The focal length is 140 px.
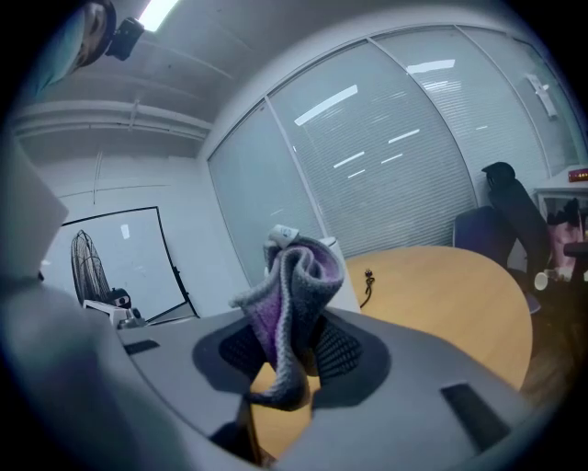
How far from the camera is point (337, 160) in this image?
87.4 cm

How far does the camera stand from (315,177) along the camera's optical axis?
0.97 m

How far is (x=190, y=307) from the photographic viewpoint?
96.5 centimetres

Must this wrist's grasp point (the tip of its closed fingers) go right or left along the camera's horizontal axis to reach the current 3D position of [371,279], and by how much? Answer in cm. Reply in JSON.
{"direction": "right", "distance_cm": 34.2}

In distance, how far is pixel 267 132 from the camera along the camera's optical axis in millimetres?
1077

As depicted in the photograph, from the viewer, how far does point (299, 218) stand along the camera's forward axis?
1.10 m

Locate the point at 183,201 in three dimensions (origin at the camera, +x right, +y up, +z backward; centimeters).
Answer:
(-132.1, 39.2, -136.1)

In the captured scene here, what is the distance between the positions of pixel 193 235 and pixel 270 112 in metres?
1.49

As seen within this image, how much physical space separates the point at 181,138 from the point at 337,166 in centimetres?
217.1

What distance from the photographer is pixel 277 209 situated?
118.1 cm

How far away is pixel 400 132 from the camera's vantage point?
63.7 cm

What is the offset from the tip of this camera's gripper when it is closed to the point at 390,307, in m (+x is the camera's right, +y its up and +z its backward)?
(0.290, -0.164, -0.233)

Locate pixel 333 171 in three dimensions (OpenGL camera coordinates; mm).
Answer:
(267, 445, -906)

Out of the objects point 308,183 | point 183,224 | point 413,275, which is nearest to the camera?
point 413,275

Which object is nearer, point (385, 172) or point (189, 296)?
point (385, 172)

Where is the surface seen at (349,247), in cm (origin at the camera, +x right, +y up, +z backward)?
(39.3, -9.3, -95.9)

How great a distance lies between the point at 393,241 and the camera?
80.3 cm

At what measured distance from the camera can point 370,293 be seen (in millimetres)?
450

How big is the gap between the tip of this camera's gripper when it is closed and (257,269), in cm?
144.1

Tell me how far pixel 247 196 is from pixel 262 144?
20.14 inches

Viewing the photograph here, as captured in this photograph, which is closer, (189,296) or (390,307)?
(390,307)

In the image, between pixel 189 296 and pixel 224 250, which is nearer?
pixel 189 296

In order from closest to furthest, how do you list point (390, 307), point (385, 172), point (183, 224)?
1. point (390, 307)
2. point (385, 172)
3. point (183, 224)

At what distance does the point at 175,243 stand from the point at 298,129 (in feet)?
5.27

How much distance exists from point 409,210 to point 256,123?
1.48 m

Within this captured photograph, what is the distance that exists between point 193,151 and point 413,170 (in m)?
2.56

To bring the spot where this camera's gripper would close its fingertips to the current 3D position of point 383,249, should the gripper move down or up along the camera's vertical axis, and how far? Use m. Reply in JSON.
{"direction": "down", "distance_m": 0.046}
